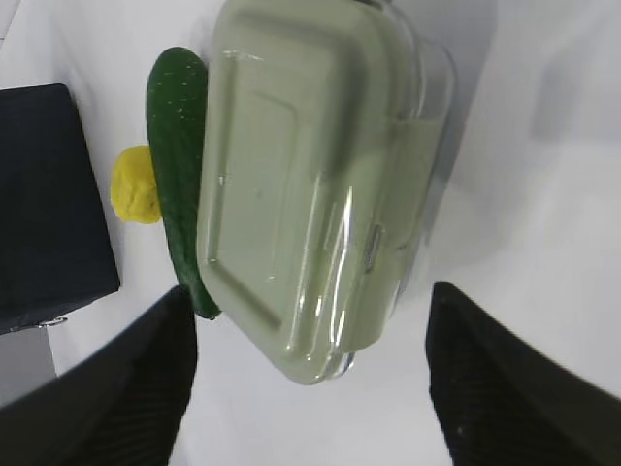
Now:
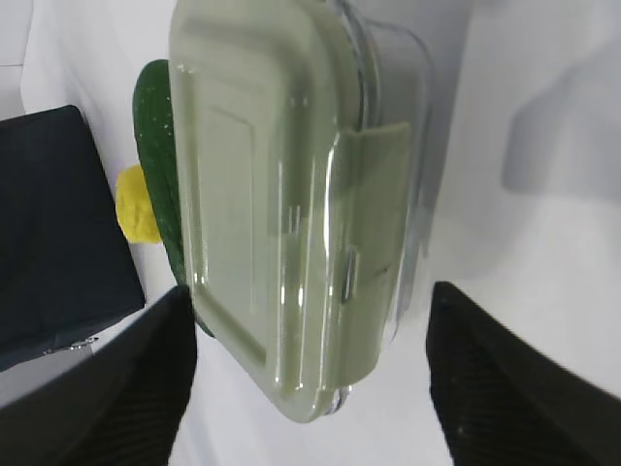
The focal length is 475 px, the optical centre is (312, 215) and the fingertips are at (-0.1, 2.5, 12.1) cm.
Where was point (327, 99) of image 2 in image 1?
[379, 92]
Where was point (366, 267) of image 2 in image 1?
[388, 243]
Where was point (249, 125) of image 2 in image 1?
[294, 110]
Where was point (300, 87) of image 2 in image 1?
[356, 79]
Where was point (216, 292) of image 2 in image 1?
[231, 264]
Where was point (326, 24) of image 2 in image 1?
[386, 27]
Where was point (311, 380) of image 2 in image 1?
[323, 344]
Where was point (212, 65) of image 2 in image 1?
[262, 53]
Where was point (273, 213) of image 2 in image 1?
[308, 190]
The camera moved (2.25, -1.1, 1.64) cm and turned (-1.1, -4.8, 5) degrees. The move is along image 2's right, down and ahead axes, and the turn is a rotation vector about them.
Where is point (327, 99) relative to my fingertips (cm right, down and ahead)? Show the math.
In image 1: (379, 92)
Lens distortion: small
With the camera's turn undone = (379, 92) rotated by (1.1, 4.8, -5) degrees = (409, 73)
Parallax in x = 409 − 327 = 82 px
Pixels from centre = 409 − 312 = 97 px
Depth = (focal length × move right − pixels from centre × move ahead) ÷ parallax = (475 × 2.25 − 97 × 1.64) ÷ 82 = (1068.75 − 159.08) ÷ 82 = 909.67 ÷ 82 = 11.1 cm
Right of the camera = (x − centre x) × depth ÷ focal length = (327 − 312) × 11.1 ÷ 475 = 0.4 cm
Down from the camera = (y − centre y) × depth ÷ focal length = (99 − 215) × 11.1 ÷ 475 = -2.7 cm
Offset = (right, down, depth) − fingertips = (0.4, -2.7, 11.1) − (-0.1, 2.5, 12.1) = (0.5, -5.2, -1.0) cm
If I closed now, would that point be between the fingertips? no
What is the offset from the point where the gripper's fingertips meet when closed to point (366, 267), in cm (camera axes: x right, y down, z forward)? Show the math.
In image 1: (388, 243)
Lens distortion: small
With the camera's turn undone = (388, 243) rotated by (1.1, 4.8, -5) degrees = (431, 226)
Parallax in x = 431 − 366 = 65 px
Pixels from centre = 431 − 312 = 119 px
Depth = (focal length × move right − pixels from centre × move ahead) ÷ parallax = (475 × 2.25 − 119 × 1.64) ÷ 65 = (1068.75 − 195.16) ÷ 65 = 873.59 ÷ 65 = 13.4 cm
Right of the camera = (x − centre x) × depth ÷ focal length = (366 − 312) × 13.4 ÷ 475 = 1.5 cm
Down from the camera = (y − centre y) × depth ÷ focal length = (267 − 215) × 13.4 ÷ 475 = 1.5 cm
Offset = (right, down, depth) − fingertips = (1.5, 1.5, 13.4) − (-0.1, 2.5, 12.1) = (1.6, -1.0, 1.3) cm
If I closed now, would that point be between the fingertips? no
